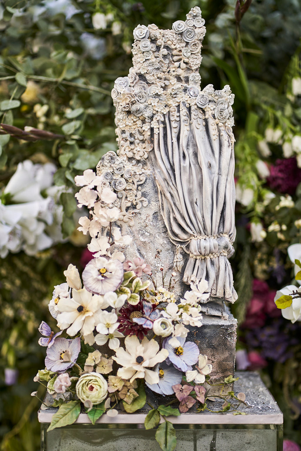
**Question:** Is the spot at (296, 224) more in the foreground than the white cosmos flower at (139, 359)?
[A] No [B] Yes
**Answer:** A

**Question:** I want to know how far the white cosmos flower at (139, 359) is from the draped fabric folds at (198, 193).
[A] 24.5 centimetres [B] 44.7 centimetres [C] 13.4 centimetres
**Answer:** A

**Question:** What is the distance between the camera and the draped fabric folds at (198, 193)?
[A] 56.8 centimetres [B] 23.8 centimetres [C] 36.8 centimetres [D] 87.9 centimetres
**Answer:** D

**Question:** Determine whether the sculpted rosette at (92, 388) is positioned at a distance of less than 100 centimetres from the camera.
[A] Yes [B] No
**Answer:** A

